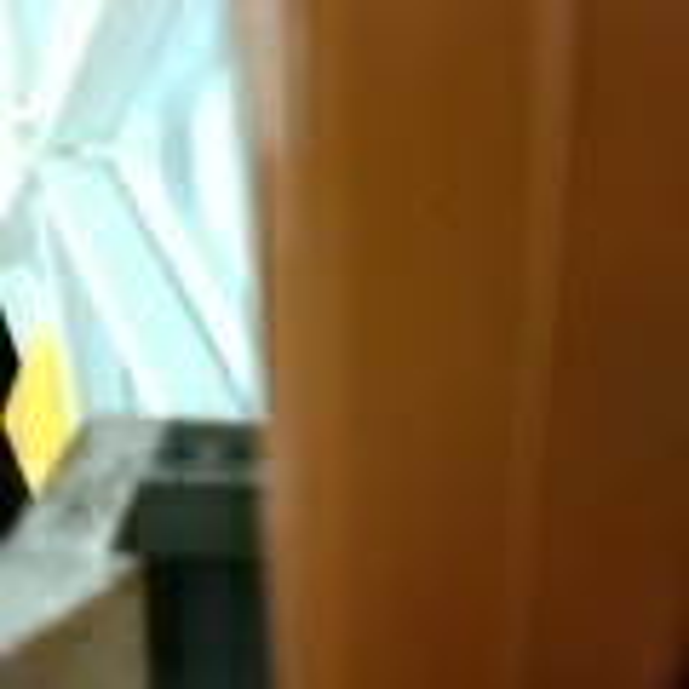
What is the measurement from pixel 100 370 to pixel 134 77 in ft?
0.209

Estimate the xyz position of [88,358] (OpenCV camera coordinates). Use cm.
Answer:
(-5.6, -0.3, 17.1)

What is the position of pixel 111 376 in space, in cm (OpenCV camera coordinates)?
(-5.2, 0.1, 17.5)

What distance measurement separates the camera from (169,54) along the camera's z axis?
126mm

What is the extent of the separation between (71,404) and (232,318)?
0.058 meters

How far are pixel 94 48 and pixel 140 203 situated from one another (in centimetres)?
3.2

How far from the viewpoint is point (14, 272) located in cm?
22.8

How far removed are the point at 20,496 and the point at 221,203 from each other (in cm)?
57.1

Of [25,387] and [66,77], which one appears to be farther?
[25,387]

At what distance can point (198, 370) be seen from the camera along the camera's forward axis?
0.129m

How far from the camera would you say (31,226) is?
0.194 meters

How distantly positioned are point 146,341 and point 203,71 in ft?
0.133

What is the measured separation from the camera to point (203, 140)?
0.451 feet

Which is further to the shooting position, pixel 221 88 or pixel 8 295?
pixel 8 295

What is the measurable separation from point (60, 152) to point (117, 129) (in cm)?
1.1

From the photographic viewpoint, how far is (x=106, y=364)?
0.569 ft

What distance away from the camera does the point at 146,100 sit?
0.449 feet

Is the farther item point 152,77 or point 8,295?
point 8,295

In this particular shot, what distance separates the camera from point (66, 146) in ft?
0.477

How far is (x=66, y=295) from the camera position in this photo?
164 millimetres

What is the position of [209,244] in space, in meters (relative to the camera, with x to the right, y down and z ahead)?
(-0.026, -0.021, 0.141)
